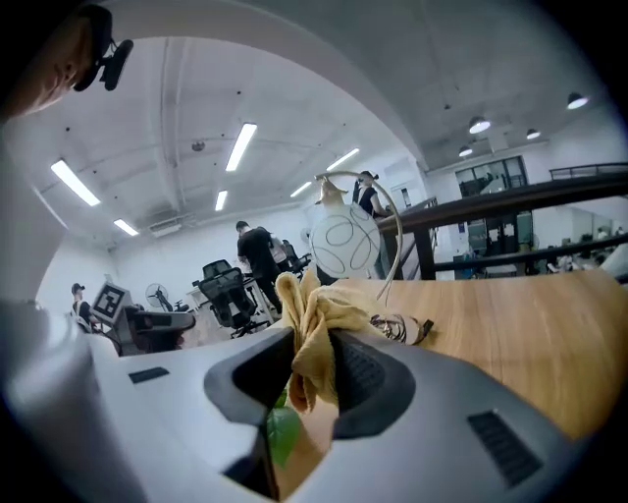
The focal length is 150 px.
When the surface at (280,220) and the surface at (230,251) are compared by camera distance, the farther is the surface at (280,220).
The distance from the surface at (278,122) to the surface at (230,251) is 4.10m.
The image puts the surface at (278,122) at a depth of 2.53m.
Measured in 3D, the distance from the surface at (304,264) to the surface at (196,341) is 2.67m.
The camera sees the surface at (394,291) at a depth of 0.52m.
From the camera's viewpoint, the closer of the surface at (333,310) and the surface at (304,264) is the surface at (333,310).
